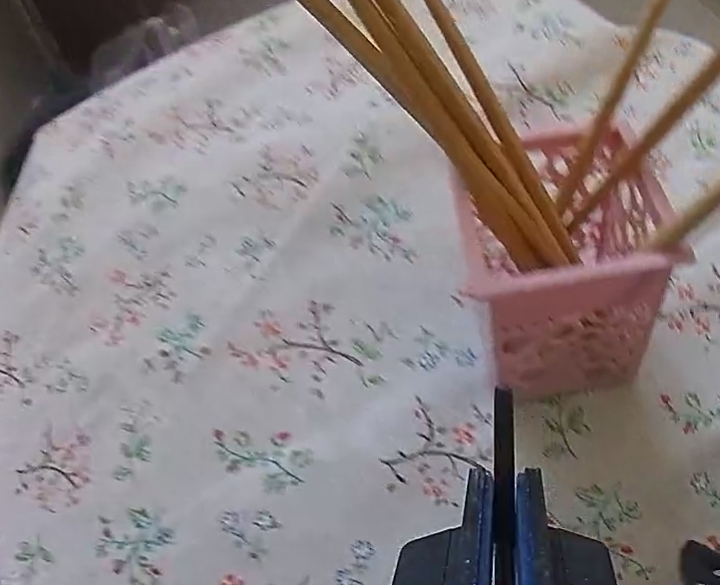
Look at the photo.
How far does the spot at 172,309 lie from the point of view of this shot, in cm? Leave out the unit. 34.5
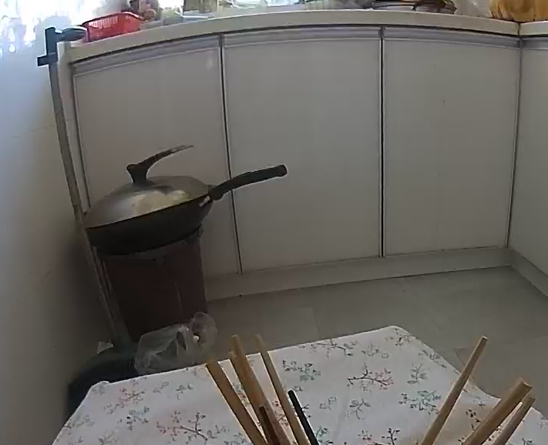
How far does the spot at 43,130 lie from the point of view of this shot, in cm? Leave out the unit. 99.4
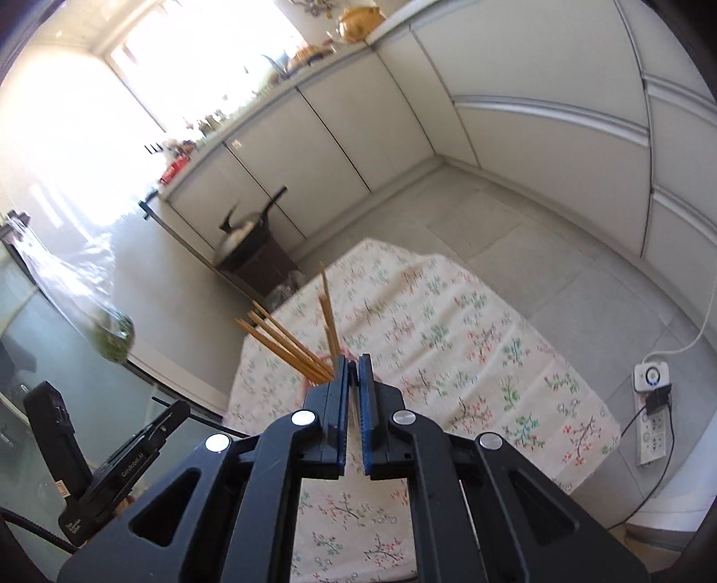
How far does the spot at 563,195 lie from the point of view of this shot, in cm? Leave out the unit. 58.5
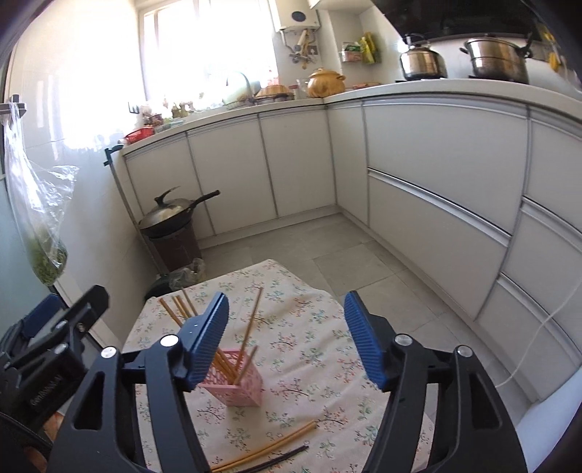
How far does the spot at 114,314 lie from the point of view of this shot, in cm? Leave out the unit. 64.3
